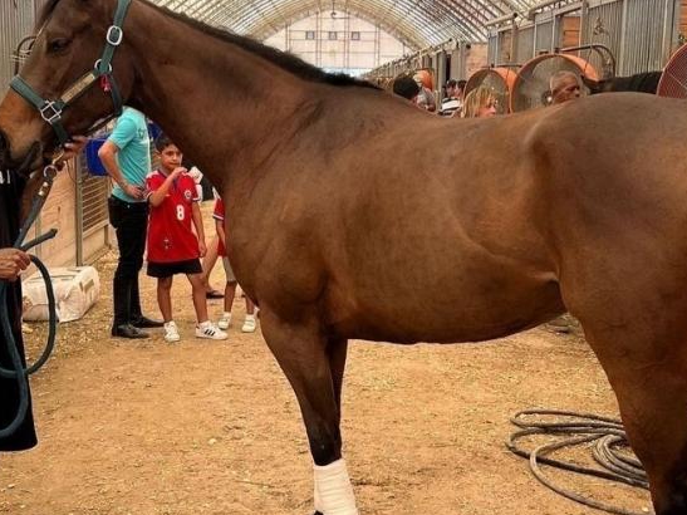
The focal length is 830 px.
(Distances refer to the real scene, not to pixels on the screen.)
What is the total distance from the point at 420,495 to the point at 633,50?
196 inches

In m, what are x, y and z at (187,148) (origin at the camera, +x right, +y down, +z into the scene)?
(-0.56, -0.39, 2.96)

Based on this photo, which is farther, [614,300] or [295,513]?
[295,513]

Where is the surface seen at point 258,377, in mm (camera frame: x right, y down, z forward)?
(-551, 772, 5296)

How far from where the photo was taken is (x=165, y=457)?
3.99 m

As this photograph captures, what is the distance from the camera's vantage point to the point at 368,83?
2.78 meters

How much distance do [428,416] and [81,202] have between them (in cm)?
538

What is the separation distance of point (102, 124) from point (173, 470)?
178 cm

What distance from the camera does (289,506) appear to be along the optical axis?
3474mm

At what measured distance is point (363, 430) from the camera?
4.36m

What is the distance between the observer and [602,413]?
4.70 metres

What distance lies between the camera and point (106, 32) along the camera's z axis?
108 inches

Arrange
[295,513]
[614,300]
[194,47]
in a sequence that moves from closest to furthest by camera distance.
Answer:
1. [614,300]
2. [194,47]
3. [295,513]

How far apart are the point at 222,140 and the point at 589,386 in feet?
10.8

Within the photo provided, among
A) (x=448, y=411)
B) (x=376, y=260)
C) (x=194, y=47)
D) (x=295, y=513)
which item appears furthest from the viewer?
(x=448, y=411)

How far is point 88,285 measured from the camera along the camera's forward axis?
281 inches

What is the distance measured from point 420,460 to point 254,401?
1.24m

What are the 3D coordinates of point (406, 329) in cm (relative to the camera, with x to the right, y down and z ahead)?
(19, 22, 251)

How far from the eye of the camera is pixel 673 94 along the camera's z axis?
415 cm

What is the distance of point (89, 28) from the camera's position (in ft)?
8.95

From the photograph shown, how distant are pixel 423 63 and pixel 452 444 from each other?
19110mm
